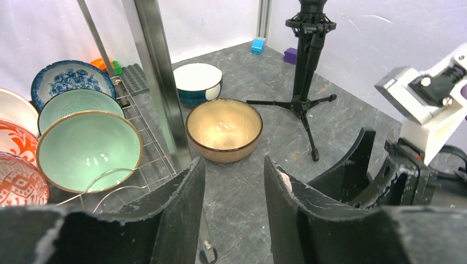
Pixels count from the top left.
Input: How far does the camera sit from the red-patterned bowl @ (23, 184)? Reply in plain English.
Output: The red-patterned bowl @ (23, 184) sits 30.9 cm from the camera.
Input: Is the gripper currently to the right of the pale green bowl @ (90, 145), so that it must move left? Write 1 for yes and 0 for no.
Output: 1
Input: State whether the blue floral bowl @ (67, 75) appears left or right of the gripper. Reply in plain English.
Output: To bring the tool in line with the blue floral bowl @ (67, 75), nudge it left.
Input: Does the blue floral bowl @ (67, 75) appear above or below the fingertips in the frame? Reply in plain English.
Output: In the frame, the blue floral bowl @ (67, 75) is above the fingertips.
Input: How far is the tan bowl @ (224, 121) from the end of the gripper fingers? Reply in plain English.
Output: Right now, the tan bowl @ (224, 121) is 30.4 cm from the gripper tips.
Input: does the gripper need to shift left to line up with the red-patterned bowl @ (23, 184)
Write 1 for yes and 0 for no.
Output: 1
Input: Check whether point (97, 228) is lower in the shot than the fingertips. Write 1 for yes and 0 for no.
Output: 1.
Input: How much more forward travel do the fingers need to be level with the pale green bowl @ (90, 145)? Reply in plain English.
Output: The approach depth from the fingertips to the pale green bowl @ (90, 145) is about 11.5 cm.
